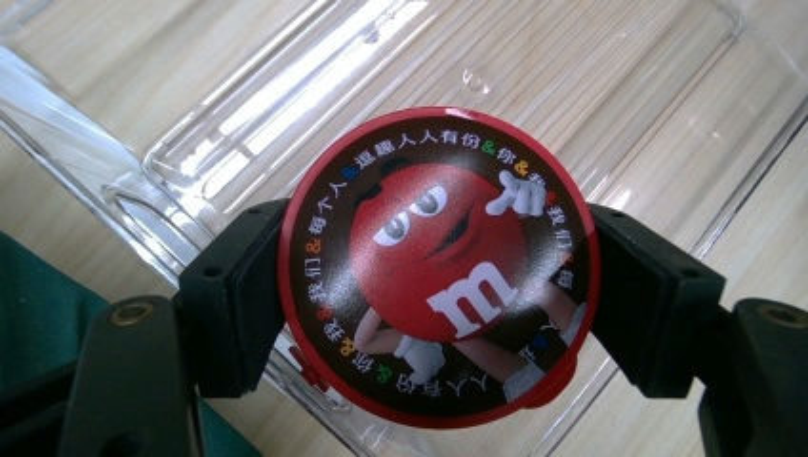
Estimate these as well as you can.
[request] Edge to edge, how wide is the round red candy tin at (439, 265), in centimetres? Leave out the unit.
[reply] 6
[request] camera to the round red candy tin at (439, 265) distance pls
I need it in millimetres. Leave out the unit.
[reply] 71
